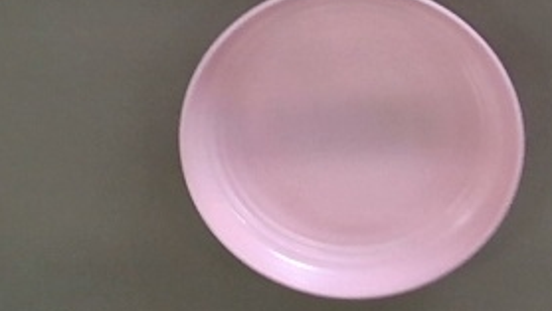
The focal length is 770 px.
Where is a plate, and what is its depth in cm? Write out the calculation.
Position in the image: (353, 117)
Edge pixels: (181, 140), (523, 140)
Size in the image = 523 - 181 = 342 px
True size ≈ 19.8 cm
Depth = focal length · true size / size in the image = 770 · 19.8 / 342 = 44.6 cm
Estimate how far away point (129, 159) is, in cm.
47.3
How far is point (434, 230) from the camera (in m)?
0.47
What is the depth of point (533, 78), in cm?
45.5
